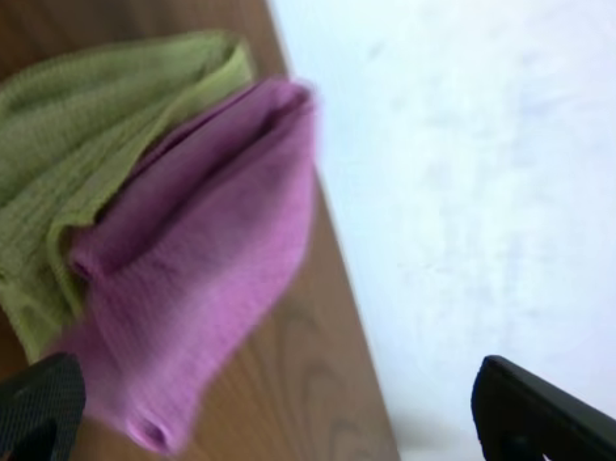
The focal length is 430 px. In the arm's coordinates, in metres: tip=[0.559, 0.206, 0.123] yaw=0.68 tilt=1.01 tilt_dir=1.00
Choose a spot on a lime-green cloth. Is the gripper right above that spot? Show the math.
Lime-green cloth: pixel (54, 135)
Spot straight below the gripper: (22, 284)
Gap right in the image ≈ 0.022 m
Gap up in the image ≈ 0.054 m
Image right, in the arm's axes = (cos(yaw), sin(yaw)) = (cos(0.68), sin(0.68)) = (0.778, 0.629)
Image up, in the arm's axes = (-sin(yaw), cos(yaw)) = (-0.629, 0.778)
Move = gap right × image right + gap up × image up = 0.022 × (0.778, 0.629) + 0.054 × (-0.629, 0.778) = (-0.017, 0.056) m
Target = tip + move = (0.559, 0.206) + (-0.017, 0.056) = (0.542, 0.262) m
Length of the move = √((-0.017)² + 0.056²) = 0.059 m
Lined up (within 0.02 m)? 0.059 ≥ 0.02, so no
